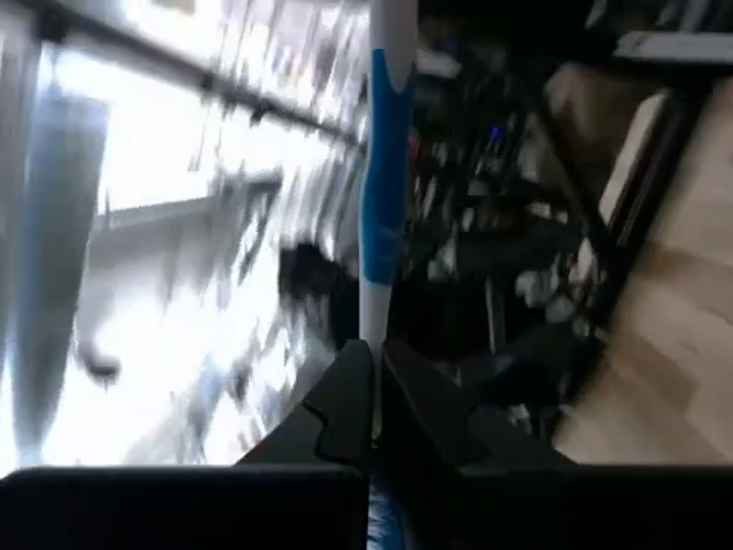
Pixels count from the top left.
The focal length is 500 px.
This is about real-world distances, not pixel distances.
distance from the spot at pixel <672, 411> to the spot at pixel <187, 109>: 2.93 m.
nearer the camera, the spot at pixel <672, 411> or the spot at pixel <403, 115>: The spot at pixel <403, 115>.
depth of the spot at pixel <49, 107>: 2.04 m.
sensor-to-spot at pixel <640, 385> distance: 0.51 m.
